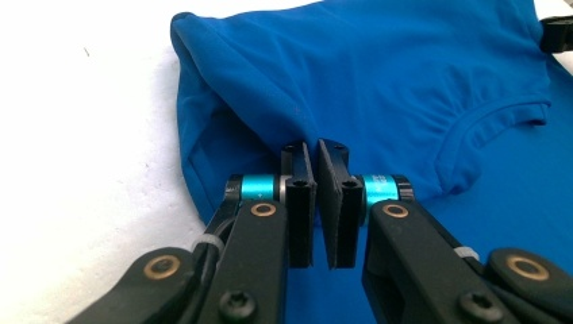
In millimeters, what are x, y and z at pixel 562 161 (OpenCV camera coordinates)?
(192, -1, 202)

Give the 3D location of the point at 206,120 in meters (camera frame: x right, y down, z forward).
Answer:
(-0.029, -0.015, 0.106)

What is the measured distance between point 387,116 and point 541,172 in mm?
120

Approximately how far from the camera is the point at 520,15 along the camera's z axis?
9.98 inches

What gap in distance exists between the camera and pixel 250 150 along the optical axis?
11.1 cm

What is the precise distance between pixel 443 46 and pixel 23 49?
0.785ft

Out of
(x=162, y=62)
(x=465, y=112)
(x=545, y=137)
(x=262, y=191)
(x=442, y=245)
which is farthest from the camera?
(x=545, y=137)

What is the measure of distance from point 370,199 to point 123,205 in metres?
0.085

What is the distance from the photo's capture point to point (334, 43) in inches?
6.24

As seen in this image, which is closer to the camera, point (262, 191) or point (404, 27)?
point (262, 191)

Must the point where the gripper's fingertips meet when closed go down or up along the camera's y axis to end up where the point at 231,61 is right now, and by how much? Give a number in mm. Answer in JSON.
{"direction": "up", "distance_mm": 38}

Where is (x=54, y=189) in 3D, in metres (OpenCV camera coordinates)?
(-0.079, 0.009, 0.099)

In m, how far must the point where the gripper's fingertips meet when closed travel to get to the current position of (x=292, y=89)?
0.034

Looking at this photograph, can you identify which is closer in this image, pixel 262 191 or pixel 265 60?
pixel 262 191

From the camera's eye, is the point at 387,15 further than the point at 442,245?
Yes

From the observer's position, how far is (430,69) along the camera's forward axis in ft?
0.623

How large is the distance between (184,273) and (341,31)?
154mm

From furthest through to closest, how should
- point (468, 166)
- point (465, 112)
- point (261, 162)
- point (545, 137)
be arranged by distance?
point (545, 137)
point (465, 112)
point (468, 166)
point (261, 162)

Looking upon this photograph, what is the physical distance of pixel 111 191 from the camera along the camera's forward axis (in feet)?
0.345

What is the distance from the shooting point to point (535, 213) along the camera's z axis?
17.1 cm

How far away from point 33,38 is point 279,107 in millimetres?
109

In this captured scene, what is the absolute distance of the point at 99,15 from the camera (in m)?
0.137

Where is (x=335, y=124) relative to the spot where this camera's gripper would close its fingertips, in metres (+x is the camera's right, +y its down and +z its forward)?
(0.013, -0.019, 0.026)

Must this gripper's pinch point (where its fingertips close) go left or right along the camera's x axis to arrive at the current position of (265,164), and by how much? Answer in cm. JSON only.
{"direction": "left", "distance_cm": 1.8}

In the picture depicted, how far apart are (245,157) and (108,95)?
6.5 cm

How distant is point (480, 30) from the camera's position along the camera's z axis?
23.3cm

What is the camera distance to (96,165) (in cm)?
10.7
